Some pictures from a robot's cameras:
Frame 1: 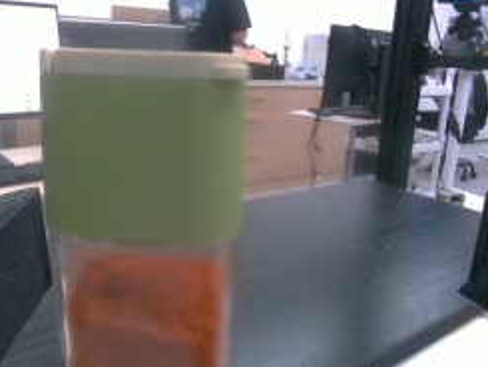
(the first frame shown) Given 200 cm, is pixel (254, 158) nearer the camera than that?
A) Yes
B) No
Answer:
B
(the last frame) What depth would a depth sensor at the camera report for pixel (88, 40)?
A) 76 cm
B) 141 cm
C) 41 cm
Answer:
B
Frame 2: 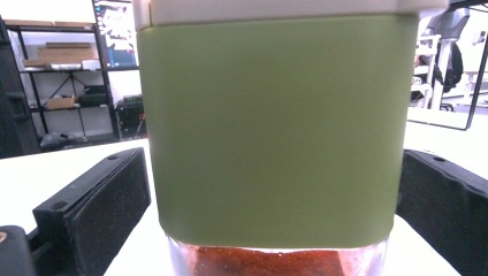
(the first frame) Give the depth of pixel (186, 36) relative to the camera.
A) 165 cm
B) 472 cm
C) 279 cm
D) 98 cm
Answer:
A
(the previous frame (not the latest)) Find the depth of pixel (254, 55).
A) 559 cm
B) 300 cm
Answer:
B
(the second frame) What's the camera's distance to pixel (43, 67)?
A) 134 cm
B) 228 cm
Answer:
B
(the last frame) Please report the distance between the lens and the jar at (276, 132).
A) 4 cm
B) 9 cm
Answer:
A
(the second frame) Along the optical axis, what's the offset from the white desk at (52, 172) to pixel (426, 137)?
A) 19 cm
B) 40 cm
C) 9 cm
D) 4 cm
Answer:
C
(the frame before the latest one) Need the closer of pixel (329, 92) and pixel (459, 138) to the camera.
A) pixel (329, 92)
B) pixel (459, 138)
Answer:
A
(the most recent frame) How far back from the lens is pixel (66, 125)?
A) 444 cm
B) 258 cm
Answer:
B
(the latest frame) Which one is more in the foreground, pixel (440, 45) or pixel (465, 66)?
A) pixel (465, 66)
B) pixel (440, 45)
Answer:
B
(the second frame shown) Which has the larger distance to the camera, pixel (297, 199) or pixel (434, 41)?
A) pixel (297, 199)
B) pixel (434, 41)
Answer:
B
